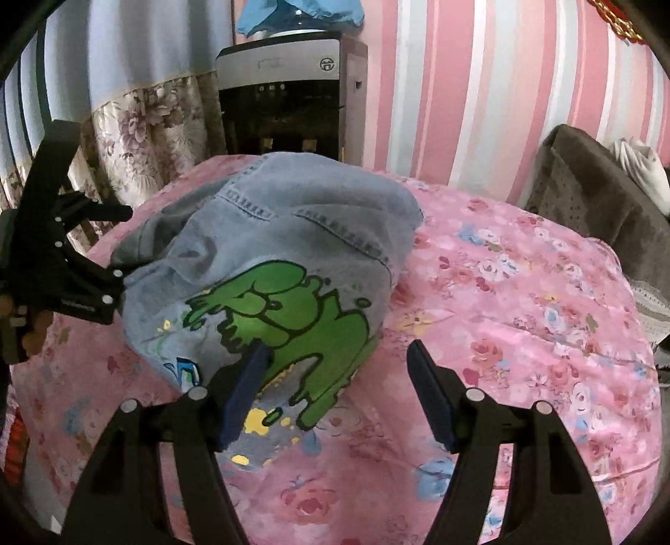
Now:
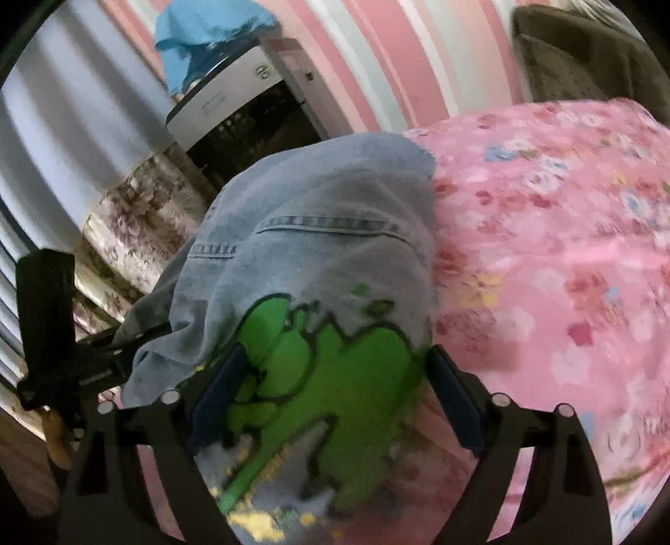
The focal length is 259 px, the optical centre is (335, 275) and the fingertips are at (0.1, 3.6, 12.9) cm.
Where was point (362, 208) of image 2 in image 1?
[371, 236]
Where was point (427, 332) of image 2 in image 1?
[378, 331]
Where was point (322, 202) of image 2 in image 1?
[347, 218]
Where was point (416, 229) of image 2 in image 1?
[395, 265]
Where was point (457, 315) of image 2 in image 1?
[394, 331]
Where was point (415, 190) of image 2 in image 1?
[403, 238]
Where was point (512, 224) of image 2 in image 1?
[454, 290]
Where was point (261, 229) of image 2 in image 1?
[299, 213]
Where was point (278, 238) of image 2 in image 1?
[309, 227]
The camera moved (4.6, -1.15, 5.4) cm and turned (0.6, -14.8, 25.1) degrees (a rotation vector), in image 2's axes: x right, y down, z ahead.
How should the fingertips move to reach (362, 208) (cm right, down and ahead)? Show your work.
In image 1: (371, 236)
Lens distortion: small
With the camera's turn undone = (371, 236) rotated by (-0.6, 14.8, -25.1) degrees = (420, 209)
Parallax in x = 420 − 362 = 58 px
Pixels from centre = 420 − 335 = 85 px
Depth = (focal length × move right − pixels from centre × move ahead) ÷ parallax = (259 × 4.6 − 85 × 5.4) ÷ 58 = (1191.4 − 459) ÷ 58 = 732.4 ÷ 58 = 12.6 cm
Right of the camera ≈ 1.4 cm
Down from the camera ≈ -3.4 cm
From the fingertips = (right, down, depth) − fingertips = (1.4, -3.4, 12.6) − (0.1, 3.6, 12.9) = (1.3, -7.0, -0.3) cm
Would closing now pinch that exact spot? no
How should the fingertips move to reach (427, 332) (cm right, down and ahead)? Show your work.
In image 1: (378, 331)
Lens distortion: too large to triangulate
Depth ≈ 11.2 cm
Right of the camera ≈ 4.2 cm
Down from the camera ≈ 2.6 cm
From the fingertips = (right, down, depth) − fingertips = (4.2, 2.6, 11.2) − (0.1, 3.6, 12.9) = (4.1, -1.0, -1.7) cm
Would closing now pinch that exact spot? maybe
